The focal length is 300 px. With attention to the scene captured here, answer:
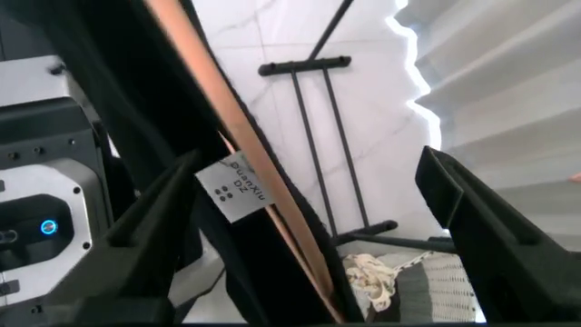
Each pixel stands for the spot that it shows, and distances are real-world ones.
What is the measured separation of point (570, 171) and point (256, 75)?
1.085 meters

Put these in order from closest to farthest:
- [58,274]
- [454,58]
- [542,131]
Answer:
[58,274], [542,131], [454,58]

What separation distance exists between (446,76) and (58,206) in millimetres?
1375

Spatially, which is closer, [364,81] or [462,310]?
[462,310]

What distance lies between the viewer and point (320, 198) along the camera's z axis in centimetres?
115.2

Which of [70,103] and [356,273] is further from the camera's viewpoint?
[356,273]

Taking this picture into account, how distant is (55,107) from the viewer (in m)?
0.319

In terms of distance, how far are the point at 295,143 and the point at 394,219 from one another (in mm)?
519

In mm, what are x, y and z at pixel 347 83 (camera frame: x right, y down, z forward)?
(250, -345, 1257)

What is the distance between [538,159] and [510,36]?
42.2 centimetres

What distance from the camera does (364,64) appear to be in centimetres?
129.0

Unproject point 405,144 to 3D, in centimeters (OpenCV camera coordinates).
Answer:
(50.8, -8.1, 127.7)

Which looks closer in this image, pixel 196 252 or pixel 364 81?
pixel 196 252

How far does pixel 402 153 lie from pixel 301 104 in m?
0.490

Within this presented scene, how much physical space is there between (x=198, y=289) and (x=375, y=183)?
2.585 feet

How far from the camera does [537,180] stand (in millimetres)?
955

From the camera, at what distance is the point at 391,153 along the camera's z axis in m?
1.257

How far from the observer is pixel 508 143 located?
1.036 metres

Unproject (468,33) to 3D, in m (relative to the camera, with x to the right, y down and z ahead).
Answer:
(0.687, -0.498, 1.105)

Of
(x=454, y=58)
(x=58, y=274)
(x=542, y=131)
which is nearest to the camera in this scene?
(x=58, y=274)

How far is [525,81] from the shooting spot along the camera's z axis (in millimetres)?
961

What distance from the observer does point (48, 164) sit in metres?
0.312

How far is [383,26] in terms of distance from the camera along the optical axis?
4.391ft
